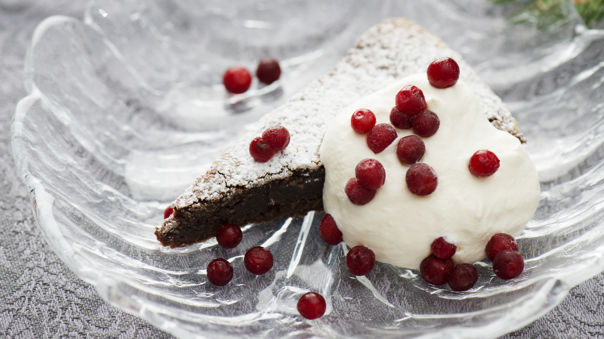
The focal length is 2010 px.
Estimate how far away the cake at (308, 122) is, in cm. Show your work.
Endpoints: (154, 233), (512, 115)
Physical size ≈ 11.8 cm
Size in pixels = √((512 − 154)² + (233 − 115)²) = 377 px
Distance = focal length × physical size ÷ size in pixels = 2010 × 11.8 ÷ 377 = 62.9 cm
